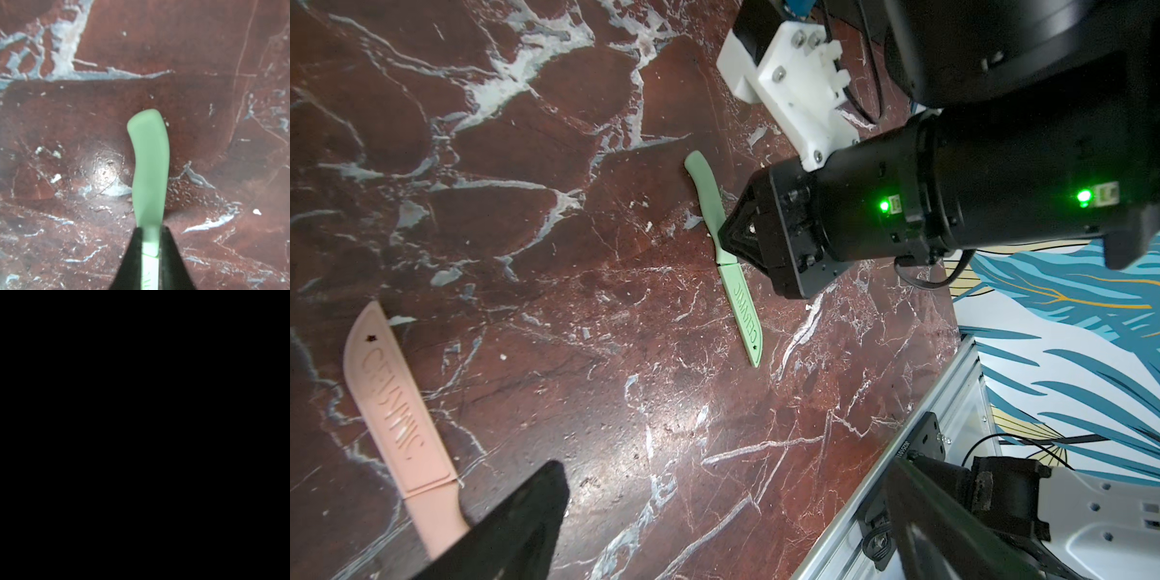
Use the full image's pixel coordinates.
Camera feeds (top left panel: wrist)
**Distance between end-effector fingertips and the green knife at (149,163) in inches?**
1.6 in.

